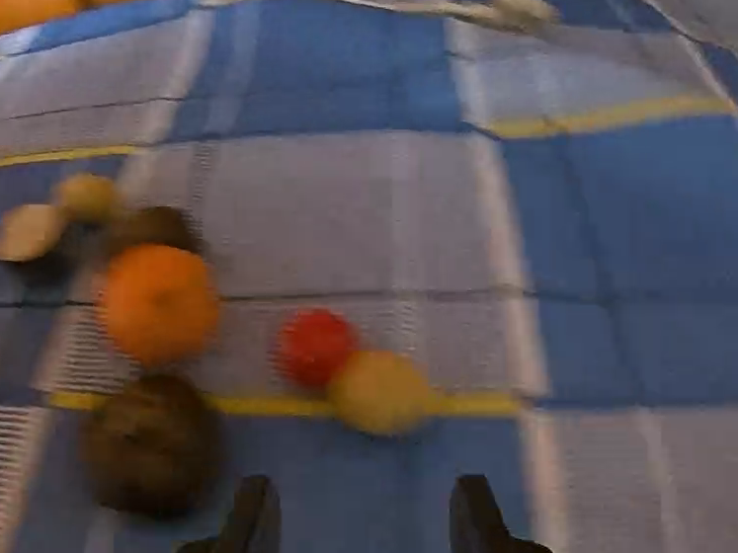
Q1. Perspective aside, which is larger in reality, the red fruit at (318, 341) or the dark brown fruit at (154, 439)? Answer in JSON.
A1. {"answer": "dark brown fruit"}

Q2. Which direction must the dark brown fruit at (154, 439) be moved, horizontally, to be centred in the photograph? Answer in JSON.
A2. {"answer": "right"}

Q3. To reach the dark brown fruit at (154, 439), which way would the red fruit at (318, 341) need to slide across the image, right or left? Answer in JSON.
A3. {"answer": "left"}

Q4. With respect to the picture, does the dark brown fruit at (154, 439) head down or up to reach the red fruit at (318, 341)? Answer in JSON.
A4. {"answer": "up"}

